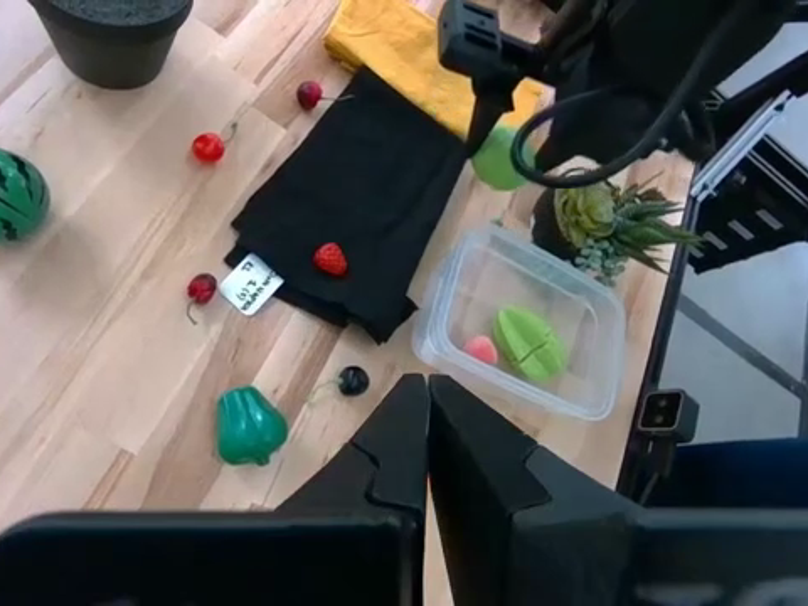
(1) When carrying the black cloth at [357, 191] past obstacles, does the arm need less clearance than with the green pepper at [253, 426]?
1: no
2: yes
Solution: 1
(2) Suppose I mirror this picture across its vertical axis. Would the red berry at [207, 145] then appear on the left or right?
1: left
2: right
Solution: 2
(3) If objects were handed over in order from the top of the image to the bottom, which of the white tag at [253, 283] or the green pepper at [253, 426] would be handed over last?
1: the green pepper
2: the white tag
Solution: 1
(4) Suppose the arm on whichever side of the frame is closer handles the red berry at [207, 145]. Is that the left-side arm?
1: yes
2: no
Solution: 1
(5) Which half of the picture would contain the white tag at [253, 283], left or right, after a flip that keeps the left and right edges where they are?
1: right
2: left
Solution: 2
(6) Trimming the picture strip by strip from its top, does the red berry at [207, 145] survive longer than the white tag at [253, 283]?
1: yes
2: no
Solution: 2
